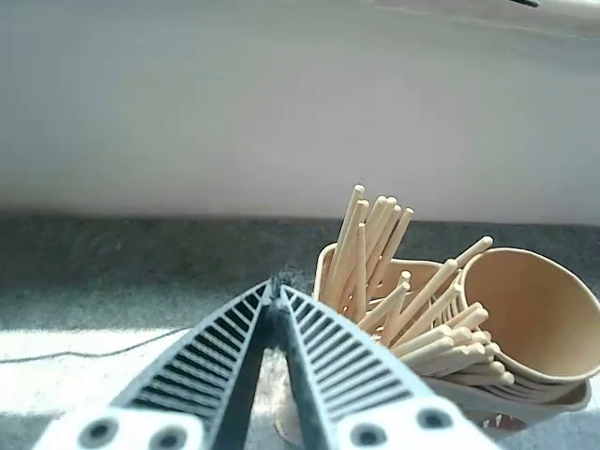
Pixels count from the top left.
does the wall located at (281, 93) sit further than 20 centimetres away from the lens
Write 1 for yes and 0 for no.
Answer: 1
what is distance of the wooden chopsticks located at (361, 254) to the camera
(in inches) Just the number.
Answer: 9.1
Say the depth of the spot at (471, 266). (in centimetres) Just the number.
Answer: 22.8
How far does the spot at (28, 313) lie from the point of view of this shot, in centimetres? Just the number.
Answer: 35.7
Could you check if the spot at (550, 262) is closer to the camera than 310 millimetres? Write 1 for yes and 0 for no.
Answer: 1
